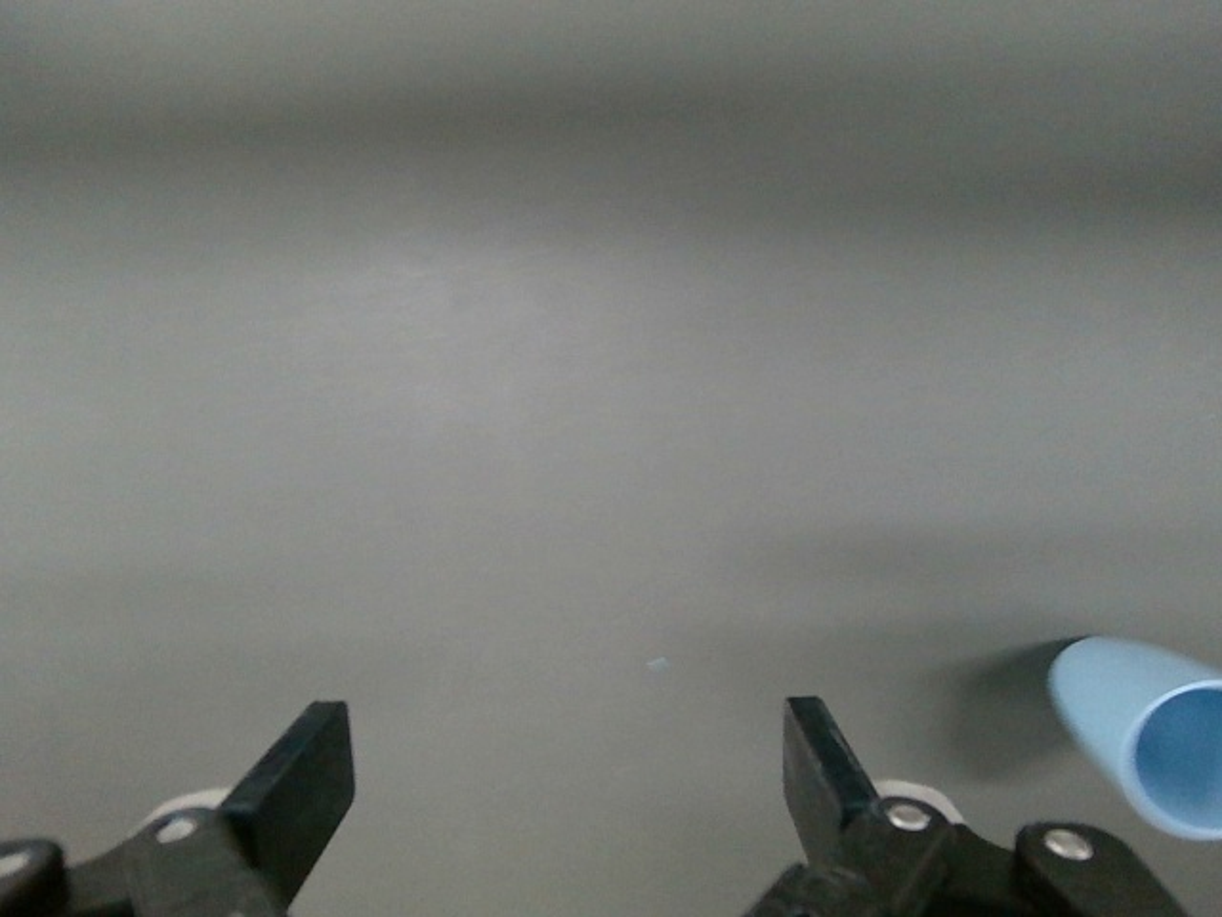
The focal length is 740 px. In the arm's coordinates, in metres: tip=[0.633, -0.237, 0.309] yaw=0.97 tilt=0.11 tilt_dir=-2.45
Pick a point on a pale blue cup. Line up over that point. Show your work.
Pale blue cup: at (1138, 705)
Where the gripper would land: (654, 534)
Offset right in the image ≈ 0.252 m
Offset up in the image ≈ -0.076 m
Image right, in the arm's axes = (cos(yaw), sin(yaw)) = (cos(0.97), sin(0.97)) = (0.565, 0.825)
Image up, in the arm's axes = (-sin(yaw), cos(yaw)) = (-0.825, 0.565)
Move = offset right × image right + offset up × image up = 0.252 × (0.565, 0.825) + (-0.076) × (-0.825, 0.565) = (0.205, 0.165) m
Target = tip + move = (0.633, -0.237) + (0.205, 0.165) = (0.838, -0.072) m
Length of the move = √(0.205² + 0.165²) = 0.263 m
Lined up already (within 0.02 m)? 0.263 ≥ 0.02, so no
